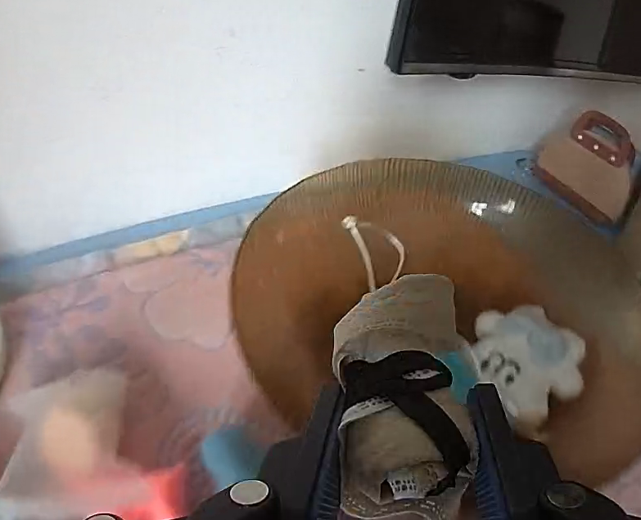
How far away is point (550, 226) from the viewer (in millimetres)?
354

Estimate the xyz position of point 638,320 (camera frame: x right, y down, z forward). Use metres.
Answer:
(0.208, 0.040, 0.283)

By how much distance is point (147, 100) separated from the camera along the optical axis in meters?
0.350

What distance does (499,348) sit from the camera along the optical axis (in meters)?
0.294

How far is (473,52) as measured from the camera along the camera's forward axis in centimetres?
32.3

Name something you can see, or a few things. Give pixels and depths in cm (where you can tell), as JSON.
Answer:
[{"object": "rolled beige sock", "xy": [399, 369]}, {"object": "amber ribbed dish", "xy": [410, 207], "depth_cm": 37.6}, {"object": "small white-and-blue plush", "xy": [530, 362], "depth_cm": 28.5}]

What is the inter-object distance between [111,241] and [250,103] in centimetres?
16.0

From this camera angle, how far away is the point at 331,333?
1.092ft

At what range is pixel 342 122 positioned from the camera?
1.464 feet

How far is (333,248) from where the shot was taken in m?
0.353

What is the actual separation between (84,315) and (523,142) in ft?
1.729

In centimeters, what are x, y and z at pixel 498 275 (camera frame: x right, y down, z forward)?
(13.8, 1.2, 37.3)

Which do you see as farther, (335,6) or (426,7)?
(335,6)

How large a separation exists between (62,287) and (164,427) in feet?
0.475

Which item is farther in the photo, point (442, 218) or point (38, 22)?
point (442, 218)

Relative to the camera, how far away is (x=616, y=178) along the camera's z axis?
0.460m

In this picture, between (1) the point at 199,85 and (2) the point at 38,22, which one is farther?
(1) the point at 199,85

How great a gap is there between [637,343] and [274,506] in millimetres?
290
